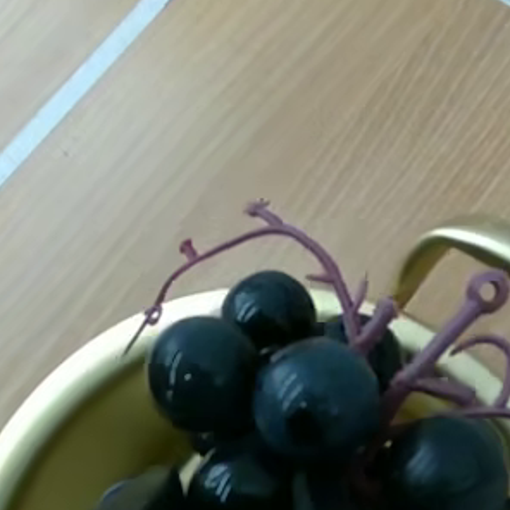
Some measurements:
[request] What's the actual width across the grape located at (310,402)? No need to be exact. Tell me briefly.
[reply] Somewhere near 2 centimetres.
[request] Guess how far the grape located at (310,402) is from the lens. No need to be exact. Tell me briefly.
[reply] 11 centimetres from the camera.
